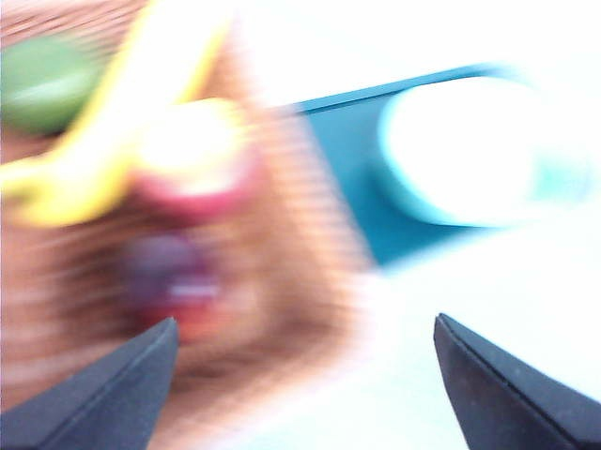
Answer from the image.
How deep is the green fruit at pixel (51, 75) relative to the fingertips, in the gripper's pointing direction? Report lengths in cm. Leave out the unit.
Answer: 16.9
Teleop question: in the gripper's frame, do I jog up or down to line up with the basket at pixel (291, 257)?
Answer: down
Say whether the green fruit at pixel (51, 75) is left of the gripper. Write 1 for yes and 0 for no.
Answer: 1
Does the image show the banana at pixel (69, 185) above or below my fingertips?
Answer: above
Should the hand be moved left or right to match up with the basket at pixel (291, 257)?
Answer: left
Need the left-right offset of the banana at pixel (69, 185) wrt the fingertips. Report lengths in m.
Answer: left 0.127
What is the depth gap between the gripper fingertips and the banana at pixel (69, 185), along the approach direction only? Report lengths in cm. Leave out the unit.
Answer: 11.5
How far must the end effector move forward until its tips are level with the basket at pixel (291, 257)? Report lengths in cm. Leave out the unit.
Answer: 14.3
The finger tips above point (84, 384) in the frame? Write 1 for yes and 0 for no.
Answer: 1
